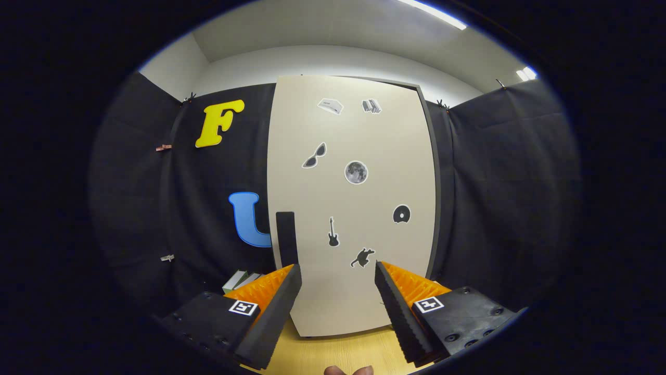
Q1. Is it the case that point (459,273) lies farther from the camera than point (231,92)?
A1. Yes.

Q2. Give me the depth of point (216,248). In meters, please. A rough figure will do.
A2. The camera sees point (216,248) at a depth of 0.62m.

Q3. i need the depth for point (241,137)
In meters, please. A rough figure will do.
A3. The camera sees point (241,137) at a depth of 0.66m.

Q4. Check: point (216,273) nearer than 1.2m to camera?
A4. Yes.

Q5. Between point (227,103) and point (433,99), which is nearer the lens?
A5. Between point (227,103) and point (433,99), the nearer to the camera turns out to be point (227,103).

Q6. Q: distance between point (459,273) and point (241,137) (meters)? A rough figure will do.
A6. A straight line from point (459,273) to point (241,137) would be 1.61m long.

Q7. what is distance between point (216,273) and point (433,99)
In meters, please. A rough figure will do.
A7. The straight-line distance between point (216,273) and point (433,99) is 1.92m.

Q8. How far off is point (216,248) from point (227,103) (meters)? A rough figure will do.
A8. Measured point to point, point (227,103) and point (216,248) are 0.83m apart.

